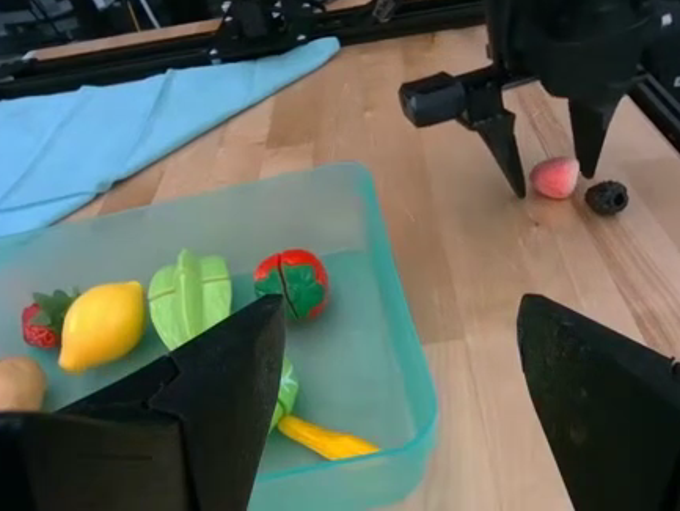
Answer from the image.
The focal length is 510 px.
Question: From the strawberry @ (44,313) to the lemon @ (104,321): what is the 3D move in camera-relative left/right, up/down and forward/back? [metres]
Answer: Right 0.047 m, down 0.001 m, back 0.020 m

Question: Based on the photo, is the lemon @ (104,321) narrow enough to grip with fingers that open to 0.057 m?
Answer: Yes

